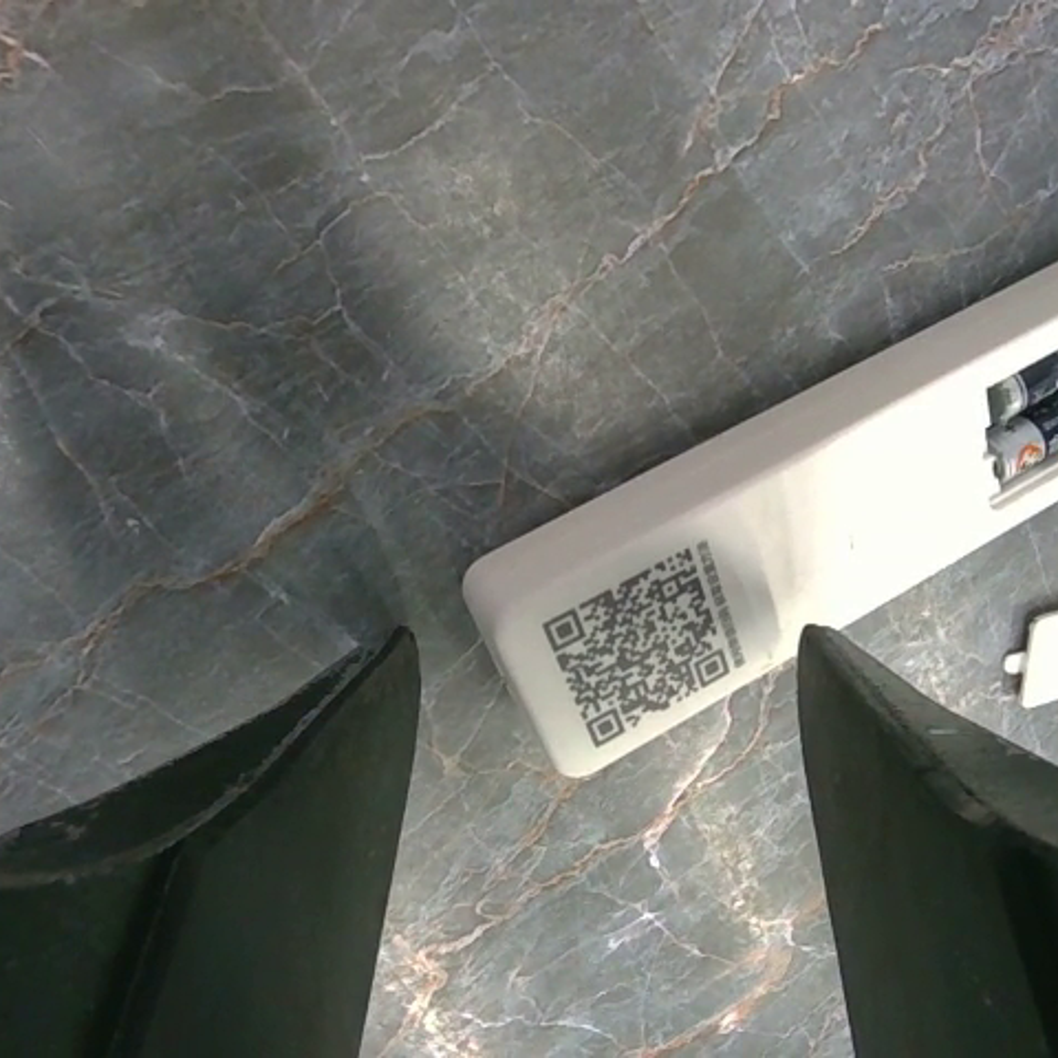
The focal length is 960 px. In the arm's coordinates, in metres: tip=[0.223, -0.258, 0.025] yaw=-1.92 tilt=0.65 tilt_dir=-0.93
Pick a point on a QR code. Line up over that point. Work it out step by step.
QR code: at (644, 644)
Spot straight below the gripper: (604, 650)
Offset right in the image ≈ 0.006 m
Offset up in the image ≈ 0.002 m
Image right, in the arm's axes = (cos(yaw), sin(yaw)) = (cos(-1.92), sin(-1.92)) = (-0.342, -0.940)
Image up, in the arm's axes = (-sin(yaw), cos(yaw)) = (0.940, -0.342)
Move = offset right × image right + offset up × image up = 0.006 × (-0.342, -0.940) + 0.002 × (0.940, -0.342) = (0.000, -0.006) m
Target = tip + move = (0.223, -0.258) + (0.000, -0.006) = (0.223, -0.264) m
Length of the move = √(0.000² + (-0.006)²) = 0.006 m
Lined up already (within 0.02 m)? 0.006 < 0.02, so yes
